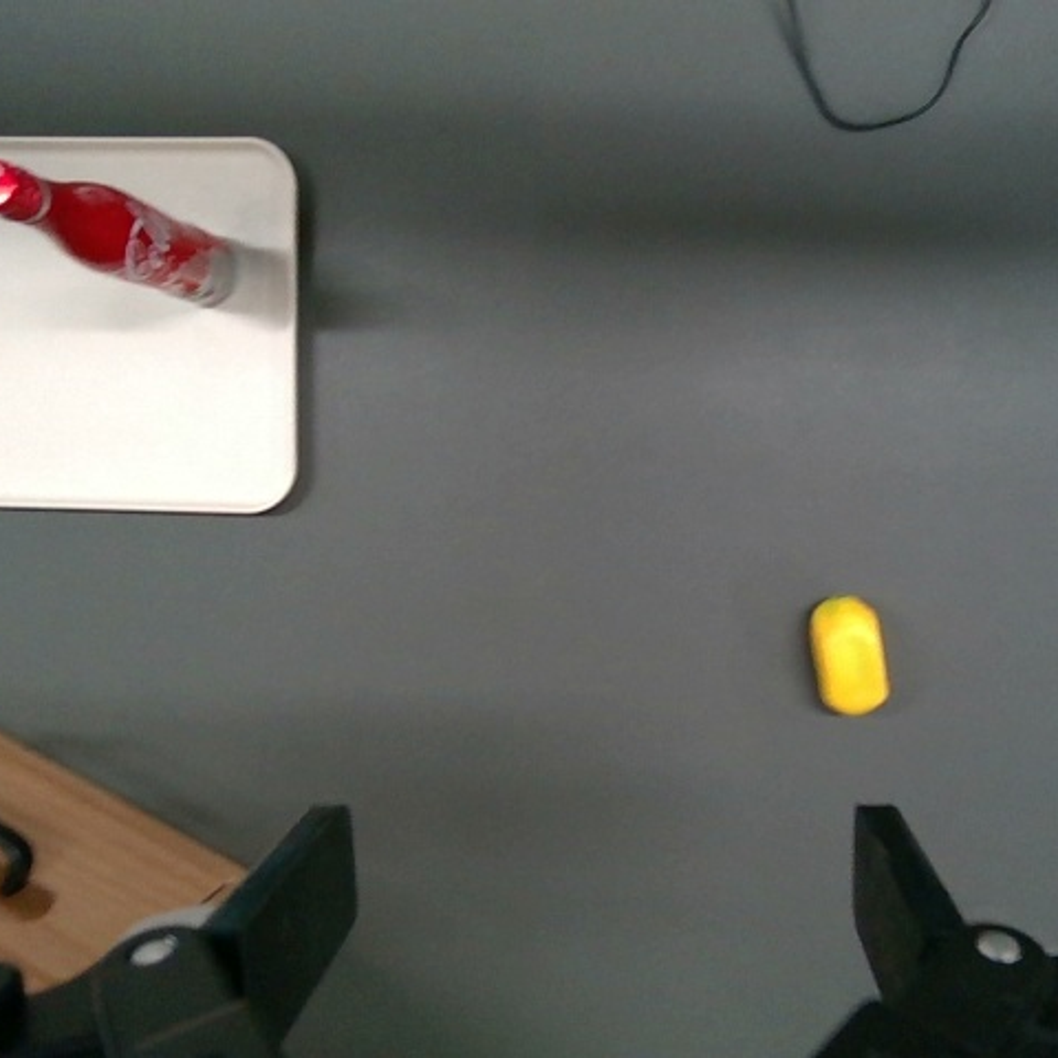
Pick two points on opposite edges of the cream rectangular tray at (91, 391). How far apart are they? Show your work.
True span ≈ 26.7 cm
Edge pixels: (114, 139), (114, 508)
Apparent span = 508 − 139 = 369 px
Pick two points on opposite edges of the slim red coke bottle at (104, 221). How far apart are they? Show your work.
True span ≈ 4.5 cm
Edge pixels: (85, 262), (118, 192)
Apparent span = √((118 − 85)² + (262 − 192)²) = 77 px
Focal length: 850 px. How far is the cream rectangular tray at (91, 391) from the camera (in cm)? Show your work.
Distance = focal length × true span ÷ apparent span = 850 × 26.7 ÷ 369 = 61.5 cm
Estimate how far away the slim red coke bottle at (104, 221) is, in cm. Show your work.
Distance = focal length × true span ÷ apparent span = 850 × 4.5 ÷ 77 = 49.7 cm
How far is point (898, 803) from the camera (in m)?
0.61
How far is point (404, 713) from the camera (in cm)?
62.4
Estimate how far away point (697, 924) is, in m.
0.62
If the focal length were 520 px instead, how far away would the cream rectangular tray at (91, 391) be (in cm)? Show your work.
Distance = focal length × true span ÷ apparent span = 520 × 26.7 ÷ 369 = 37.6 cm
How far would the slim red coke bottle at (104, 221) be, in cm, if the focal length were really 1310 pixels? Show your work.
Distance = focal length × true span ÷ apparent span = 1310 × 4.5 ÷ 77 = 76.6 cm
